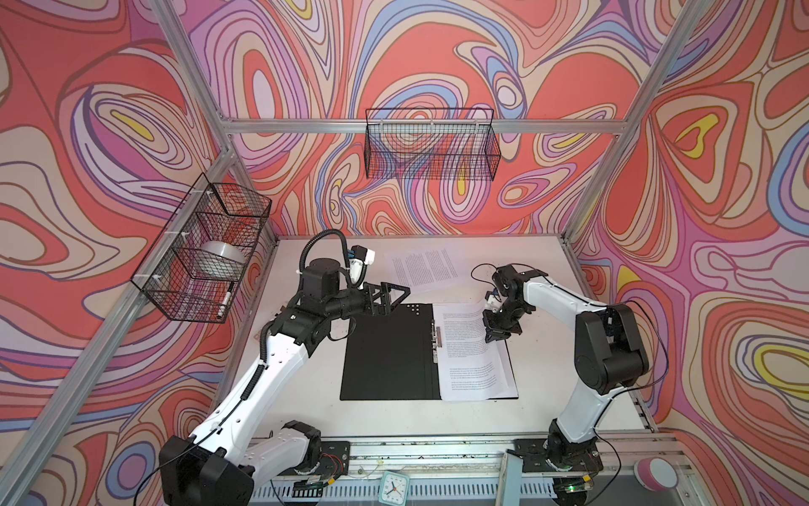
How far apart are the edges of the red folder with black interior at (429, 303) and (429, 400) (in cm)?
30.2
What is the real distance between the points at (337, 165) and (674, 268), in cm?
100.6
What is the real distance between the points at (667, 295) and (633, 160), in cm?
42.4
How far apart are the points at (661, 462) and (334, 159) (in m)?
1.19
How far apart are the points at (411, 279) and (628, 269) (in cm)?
68.2
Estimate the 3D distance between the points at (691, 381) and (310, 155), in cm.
120.9
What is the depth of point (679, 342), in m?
0.76
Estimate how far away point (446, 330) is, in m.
0.97
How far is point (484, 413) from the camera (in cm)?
82.5
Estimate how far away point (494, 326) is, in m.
0.82
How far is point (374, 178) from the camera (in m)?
1.09
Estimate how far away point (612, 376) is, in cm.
49.5
